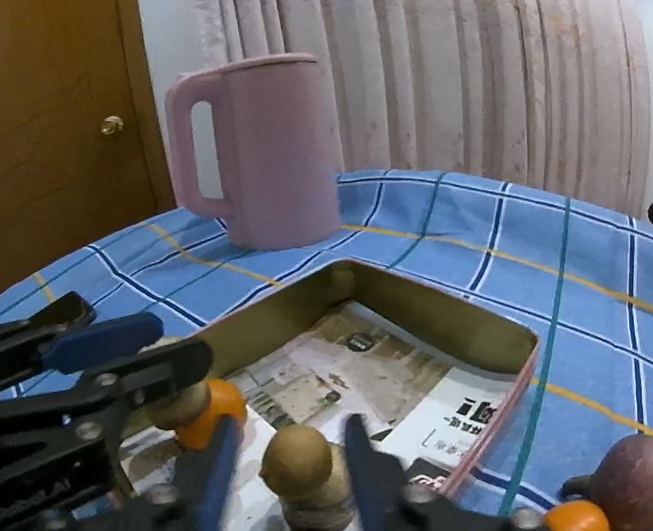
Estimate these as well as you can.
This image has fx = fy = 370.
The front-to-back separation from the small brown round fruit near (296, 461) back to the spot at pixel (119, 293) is 23.8 cm.
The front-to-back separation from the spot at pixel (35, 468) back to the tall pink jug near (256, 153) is 31.7 cm.
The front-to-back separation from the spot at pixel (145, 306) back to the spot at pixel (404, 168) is 85.7 cm.
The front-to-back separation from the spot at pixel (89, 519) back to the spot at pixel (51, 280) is 28.2 cm.
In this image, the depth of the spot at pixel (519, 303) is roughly 27.5 cm.
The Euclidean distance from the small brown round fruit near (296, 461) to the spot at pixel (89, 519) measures 6.1 cm.
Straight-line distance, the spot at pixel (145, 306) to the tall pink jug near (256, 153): 19.0 cm.
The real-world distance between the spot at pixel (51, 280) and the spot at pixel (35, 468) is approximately 38.2 cm.
